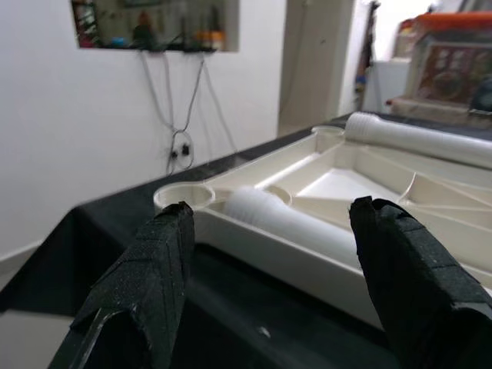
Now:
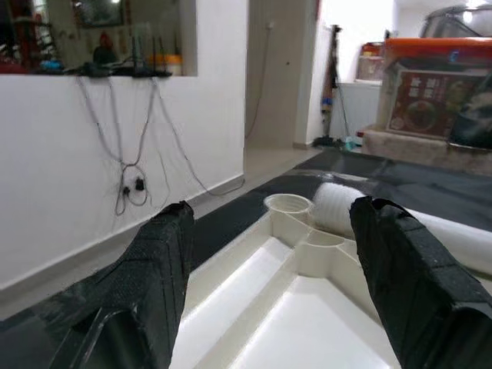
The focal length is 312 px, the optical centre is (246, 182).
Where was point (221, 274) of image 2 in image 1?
[286, 163]
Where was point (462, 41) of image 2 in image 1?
[491, 14]
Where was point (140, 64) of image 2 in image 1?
[187, 40]
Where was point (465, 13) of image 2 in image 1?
out of view
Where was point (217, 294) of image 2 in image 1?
[284, 171]
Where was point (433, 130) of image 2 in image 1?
[457, 98]
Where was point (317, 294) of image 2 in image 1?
[345, 175]
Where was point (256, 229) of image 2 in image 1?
[305, 144]
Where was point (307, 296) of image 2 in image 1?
[339, 175]
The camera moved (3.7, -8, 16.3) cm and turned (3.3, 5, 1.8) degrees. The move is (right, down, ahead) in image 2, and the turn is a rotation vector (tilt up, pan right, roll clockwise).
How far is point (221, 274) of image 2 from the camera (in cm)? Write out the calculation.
In image 1: (286, 163)
Lens distortion: small
Corrected for the turn = (286, 163) rotated by (-3.3, -5, -1.8) degrees = (258, 180)
Disparity in y = 180 − 274 = -94 px
Pixels from centre = 180 − 182 = -2 px
Depth = (focal length × move down − pixels from centre × move ahead) / disparity = (312 × (-8) − (-2) × 16.3) / (-94) = (-2496 − (-32.6)) / (-94) = -2463.4 / (-94) = 26.2 cm
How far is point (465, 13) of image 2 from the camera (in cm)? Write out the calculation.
In image 1: out of view, so can't triangulate
Depth by eye ≈ 124.3 cm
